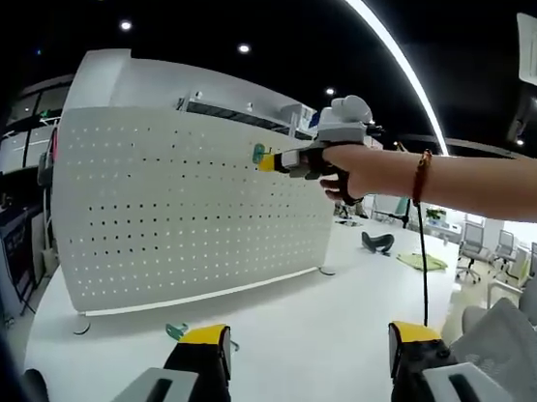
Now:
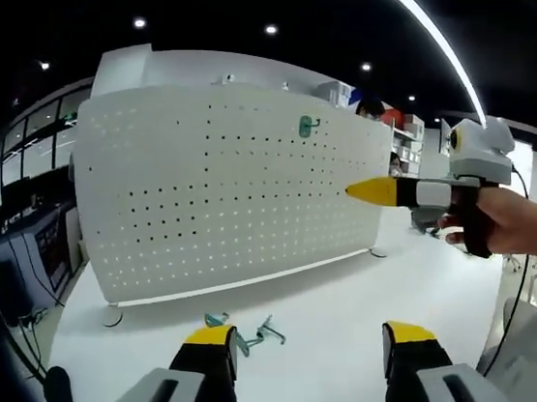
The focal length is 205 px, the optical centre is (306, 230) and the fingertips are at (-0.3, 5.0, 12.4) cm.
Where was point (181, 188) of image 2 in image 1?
[146, 206]
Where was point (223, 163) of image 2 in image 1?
[184, 185]
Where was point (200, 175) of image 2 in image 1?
[164, 194]
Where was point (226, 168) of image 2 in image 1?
[187, 189]
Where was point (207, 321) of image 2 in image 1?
[168, 330]
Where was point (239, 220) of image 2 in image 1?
[196, 238]
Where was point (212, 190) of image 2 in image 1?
[173, 209]
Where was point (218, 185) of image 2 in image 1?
[178, 204]
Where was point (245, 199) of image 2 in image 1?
[202, 219]
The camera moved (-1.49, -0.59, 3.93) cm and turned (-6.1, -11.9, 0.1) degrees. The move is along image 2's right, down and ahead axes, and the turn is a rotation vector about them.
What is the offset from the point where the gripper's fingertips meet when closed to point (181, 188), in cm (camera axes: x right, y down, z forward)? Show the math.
In image 1: (146, 206)
Lens distortion: too large to triangulate
Depth: about 27.2 cm
Right of the camera: about -19.5 cm
Down from the camera: about -6.5 cm
Offset = (right, down, depth) - fingertips = (-19.5, -6.5, 27.2) - (-0.3, 5.0, 12.4) = (-19.2, -11.5, 14.8) cm
Between the fingers? no
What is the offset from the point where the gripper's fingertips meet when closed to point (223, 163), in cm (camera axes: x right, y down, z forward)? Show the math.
In image 1: (184, 185)
Lens distortion: too large to triangulate
Depth: about 29.8 cm
Right of the camera: about -13.4 cm
Down from the camera: about -10.8 cm
Offset = (right, down, depth) - fingertips = (-13.4, -10.8, 29.8) - (-0.3, 5.0, 12.4) = (-13.1, -15.8, 17.4) cm
Between the fingers? no
